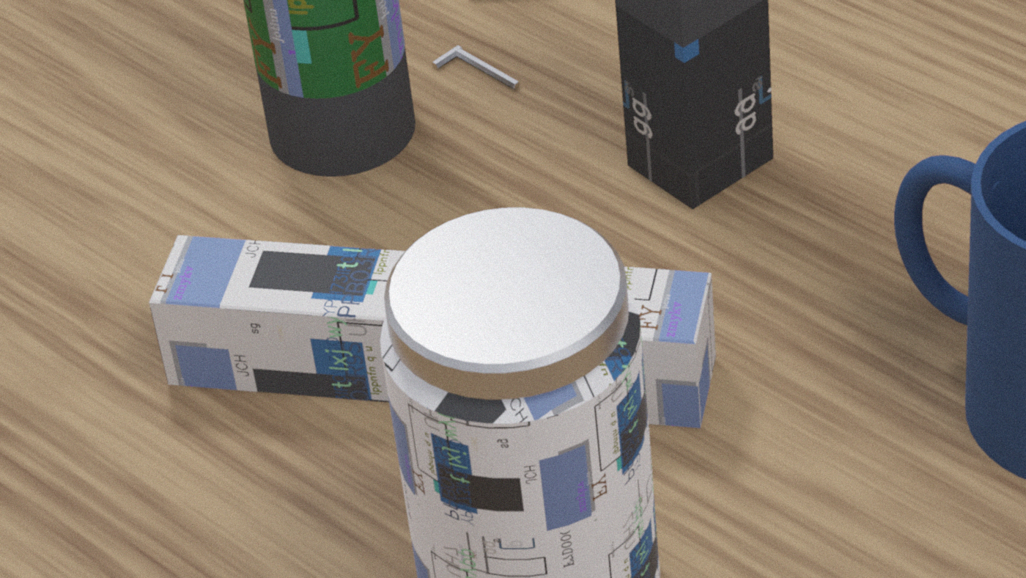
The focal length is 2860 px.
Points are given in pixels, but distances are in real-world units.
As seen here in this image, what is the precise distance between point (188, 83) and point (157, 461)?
0.22 m

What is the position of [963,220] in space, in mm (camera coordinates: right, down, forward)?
(172, -26, 1089)

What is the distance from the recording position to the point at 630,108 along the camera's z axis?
1105 millimetres

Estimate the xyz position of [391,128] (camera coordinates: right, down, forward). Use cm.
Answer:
(-4.8, -6.4, 113.7)

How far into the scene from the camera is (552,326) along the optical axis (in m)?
0.86

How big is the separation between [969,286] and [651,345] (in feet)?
0.37

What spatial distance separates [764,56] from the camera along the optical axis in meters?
1.09

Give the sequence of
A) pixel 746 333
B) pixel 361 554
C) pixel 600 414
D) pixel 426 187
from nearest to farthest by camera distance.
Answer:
pixel 600 414 → pixel 361 554 → pixel 746 333 → pixel 426 187

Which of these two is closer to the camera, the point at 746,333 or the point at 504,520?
the point at 504,520

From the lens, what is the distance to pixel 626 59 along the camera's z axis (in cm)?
109.0

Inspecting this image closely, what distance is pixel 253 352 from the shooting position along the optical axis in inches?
40.86

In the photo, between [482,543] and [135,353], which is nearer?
[482,543]

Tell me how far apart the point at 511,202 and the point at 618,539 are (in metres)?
0.24

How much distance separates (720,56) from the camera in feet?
3.51

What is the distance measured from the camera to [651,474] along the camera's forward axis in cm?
92.4

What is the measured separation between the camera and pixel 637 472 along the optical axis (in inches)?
35.54

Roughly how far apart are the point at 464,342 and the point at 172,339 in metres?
0.22
